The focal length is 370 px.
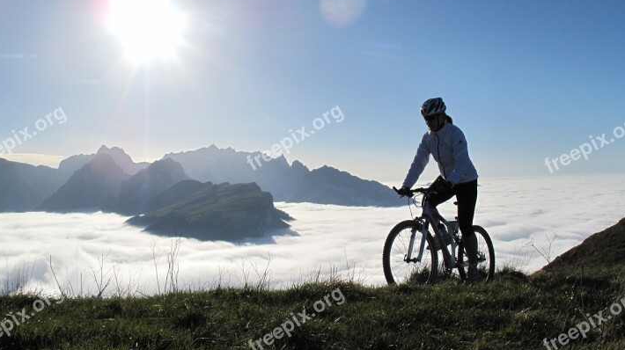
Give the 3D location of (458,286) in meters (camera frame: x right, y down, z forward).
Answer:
(2.50, 1.91, 6.32)

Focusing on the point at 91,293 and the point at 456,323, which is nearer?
the point at 456,323

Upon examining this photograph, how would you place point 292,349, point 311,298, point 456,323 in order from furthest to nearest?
point 311,298
point 456,323
point 292,349

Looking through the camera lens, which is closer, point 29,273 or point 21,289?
point 21,289

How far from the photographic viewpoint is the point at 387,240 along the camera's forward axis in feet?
23.7

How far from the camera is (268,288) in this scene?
613 cm

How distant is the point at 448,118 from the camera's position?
730 centimetres

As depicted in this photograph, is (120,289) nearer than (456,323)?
No

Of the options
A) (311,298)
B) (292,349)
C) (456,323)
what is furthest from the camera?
(311,298)

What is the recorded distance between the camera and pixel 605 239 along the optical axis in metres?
12.8

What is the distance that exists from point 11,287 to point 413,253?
734 cm

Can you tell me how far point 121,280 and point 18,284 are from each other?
1669 mm

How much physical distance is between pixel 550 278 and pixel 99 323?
7227 millimetres

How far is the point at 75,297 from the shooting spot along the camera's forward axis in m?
5.91

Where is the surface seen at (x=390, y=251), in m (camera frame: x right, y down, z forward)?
(1.55, 1.51, 7.30)

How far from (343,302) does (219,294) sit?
1.91 m

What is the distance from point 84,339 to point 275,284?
3946mm

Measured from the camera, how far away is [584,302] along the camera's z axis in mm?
5420

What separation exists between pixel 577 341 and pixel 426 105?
4.47m

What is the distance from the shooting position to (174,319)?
443 cm

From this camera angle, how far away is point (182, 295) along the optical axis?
5.55 meters

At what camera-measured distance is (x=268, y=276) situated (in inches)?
272

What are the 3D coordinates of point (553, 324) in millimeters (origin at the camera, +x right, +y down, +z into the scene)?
(2944, 1834, 4493)
